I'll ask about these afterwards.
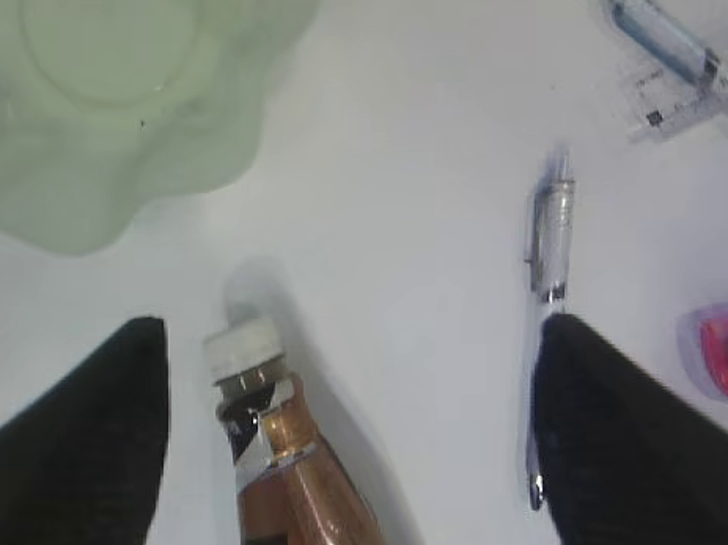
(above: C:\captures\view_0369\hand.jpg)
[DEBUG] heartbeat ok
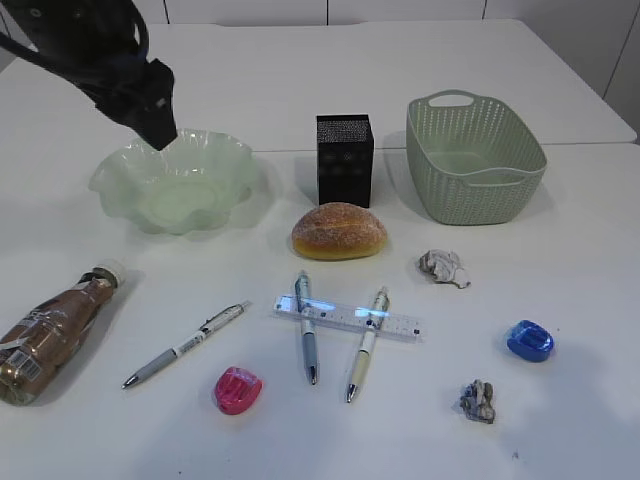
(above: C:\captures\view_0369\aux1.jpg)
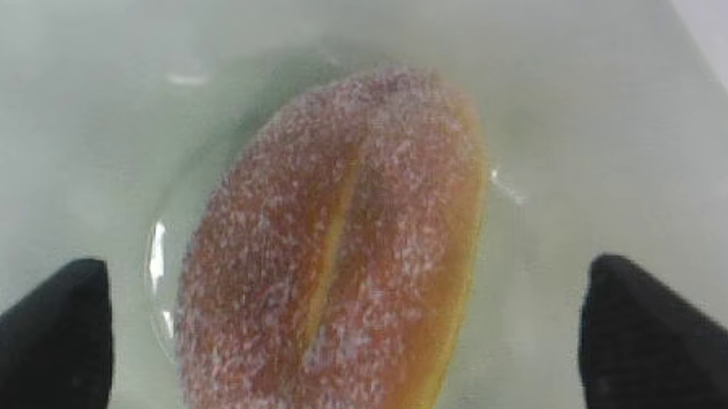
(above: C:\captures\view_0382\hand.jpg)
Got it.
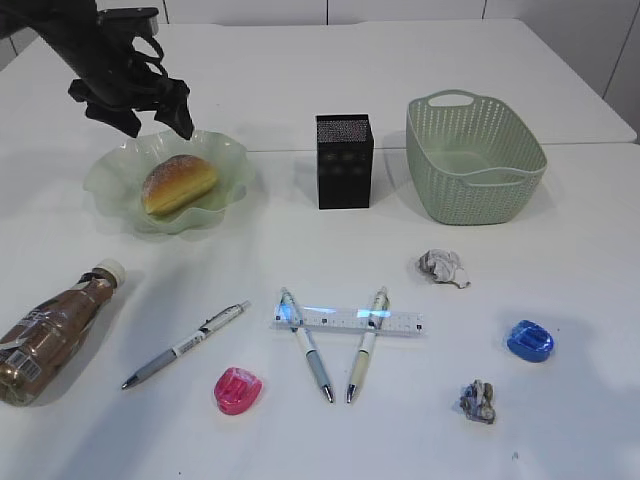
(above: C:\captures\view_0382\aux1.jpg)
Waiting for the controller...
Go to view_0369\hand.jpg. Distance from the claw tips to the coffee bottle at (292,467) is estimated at 21.0cm.
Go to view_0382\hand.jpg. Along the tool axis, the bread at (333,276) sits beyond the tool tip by 3.5cm.
